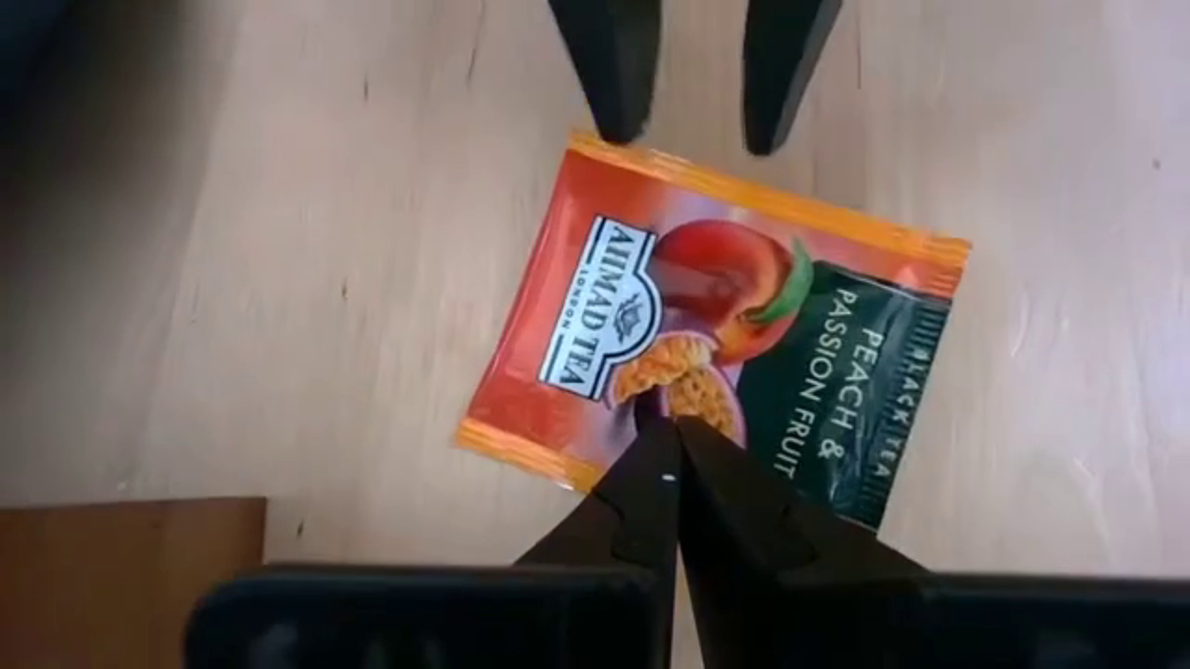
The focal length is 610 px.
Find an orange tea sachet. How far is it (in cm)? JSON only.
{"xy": [720, 294], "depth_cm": 11.4}
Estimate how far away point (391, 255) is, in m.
0.123
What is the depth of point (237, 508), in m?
0.109
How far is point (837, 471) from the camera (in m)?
0.107
